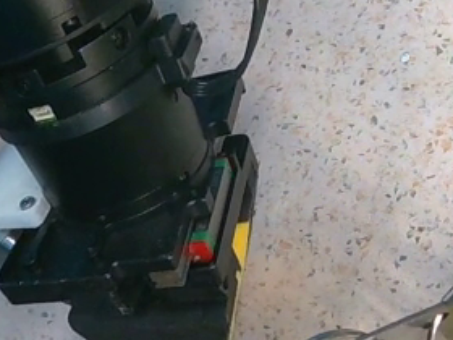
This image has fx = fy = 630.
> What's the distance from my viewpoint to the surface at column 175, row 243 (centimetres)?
17.5 centimetres
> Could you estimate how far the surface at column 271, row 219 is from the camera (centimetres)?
28.7 centimetres
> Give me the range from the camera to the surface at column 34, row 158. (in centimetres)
18.1 centimetres
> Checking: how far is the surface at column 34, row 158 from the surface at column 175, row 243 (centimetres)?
4.8 centimetres
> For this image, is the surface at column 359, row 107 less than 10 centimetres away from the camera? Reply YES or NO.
NO
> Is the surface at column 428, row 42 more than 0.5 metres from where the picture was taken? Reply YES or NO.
NO
